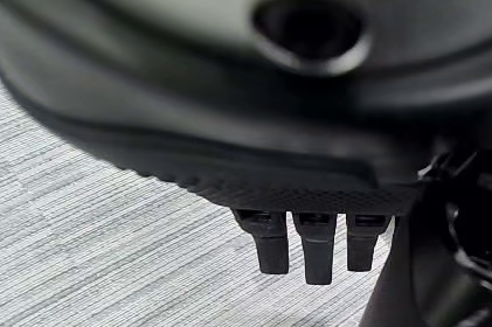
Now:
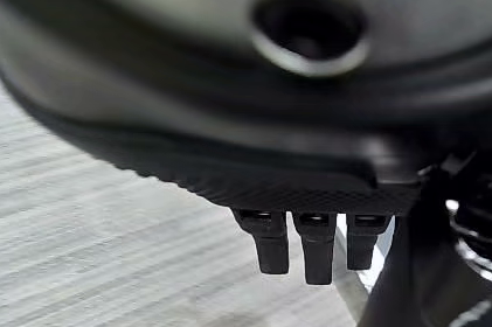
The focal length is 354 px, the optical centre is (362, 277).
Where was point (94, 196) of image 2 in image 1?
hidden
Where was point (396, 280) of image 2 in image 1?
on the gripper
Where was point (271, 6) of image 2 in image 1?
on the gripper
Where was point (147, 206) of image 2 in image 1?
hidden
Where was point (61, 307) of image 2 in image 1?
[119, 270]
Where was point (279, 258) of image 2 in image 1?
on the gripper
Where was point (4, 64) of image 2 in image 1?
on the gripper
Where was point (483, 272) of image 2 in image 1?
moved
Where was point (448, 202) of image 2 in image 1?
moved
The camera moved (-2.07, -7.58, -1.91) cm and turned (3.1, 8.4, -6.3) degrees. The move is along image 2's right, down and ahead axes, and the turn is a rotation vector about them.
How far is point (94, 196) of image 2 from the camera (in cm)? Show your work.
Same point in image 1: hidden, so can't triangulate
Depth ~ 59.0 cm
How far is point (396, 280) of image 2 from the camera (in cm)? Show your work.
Same point in image 1: it moves with the camera, so can't triangulate
Depth ~ 8.7 cm
